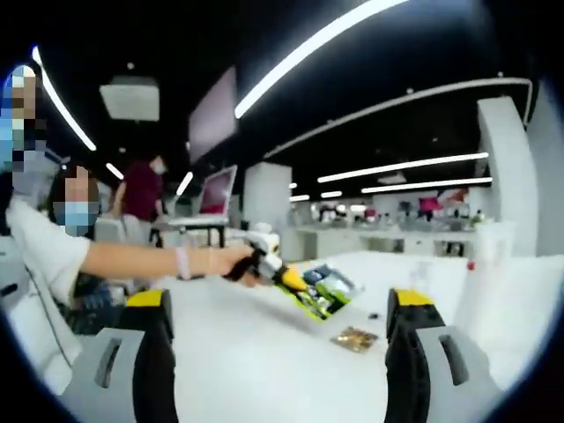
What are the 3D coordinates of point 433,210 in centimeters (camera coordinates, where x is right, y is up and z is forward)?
(369.2, 1.0, 340.9)

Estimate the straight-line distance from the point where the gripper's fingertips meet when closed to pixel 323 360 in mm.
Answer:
171

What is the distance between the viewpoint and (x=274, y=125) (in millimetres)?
3544

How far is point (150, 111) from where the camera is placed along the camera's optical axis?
2.116 meters

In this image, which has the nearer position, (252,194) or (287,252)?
(287,252)

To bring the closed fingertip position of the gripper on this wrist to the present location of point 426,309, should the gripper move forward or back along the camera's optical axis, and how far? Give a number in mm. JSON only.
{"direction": "back", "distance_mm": 65}

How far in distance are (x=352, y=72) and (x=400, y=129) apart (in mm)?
1631

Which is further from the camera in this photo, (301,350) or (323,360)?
(301,350)

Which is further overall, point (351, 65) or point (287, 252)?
point (287, 252)

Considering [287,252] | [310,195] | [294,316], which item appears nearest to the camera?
[294,316]

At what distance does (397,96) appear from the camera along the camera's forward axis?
2004 millimetres

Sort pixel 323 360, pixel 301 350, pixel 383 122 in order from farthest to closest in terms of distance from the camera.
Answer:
pixel 383 122, pixel 301 350, pixel 323 360

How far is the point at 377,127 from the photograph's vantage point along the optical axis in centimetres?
294.6

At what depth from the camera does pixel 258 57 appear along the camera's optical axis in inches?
69.28

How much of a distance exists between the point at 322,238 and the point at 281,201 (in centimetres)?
186.8

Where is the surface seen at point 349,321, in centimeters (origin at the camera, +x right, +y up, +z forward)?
(13.4, -21.4, 29.8)

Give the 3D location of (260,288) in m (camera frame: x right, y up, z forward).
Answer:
(-0.055, -0.218, 0.491)

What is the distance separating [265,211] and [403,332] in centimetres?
451.3

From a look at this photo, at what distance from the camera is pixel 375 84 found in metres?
1.928

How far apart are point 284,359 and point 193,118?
1.274m

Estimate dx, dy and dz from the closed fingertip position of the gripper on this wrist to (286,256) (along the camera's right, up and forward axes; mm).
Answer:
(129, -902, 3743)

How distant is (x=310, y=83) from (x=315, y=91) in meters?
0.185

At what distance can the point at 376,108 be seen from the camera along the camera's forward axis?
231.6 centimetres

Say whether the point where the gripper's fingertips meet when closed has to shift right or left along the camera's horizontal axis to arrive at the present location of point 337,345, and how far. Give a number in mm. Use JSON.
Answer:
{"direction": "right", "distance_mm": 77}

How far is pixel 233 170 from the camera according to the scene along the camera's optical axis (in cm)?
82.2

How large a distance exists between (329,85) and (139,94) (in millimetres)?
2746

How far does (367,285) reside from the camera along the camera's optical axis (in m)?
0.488
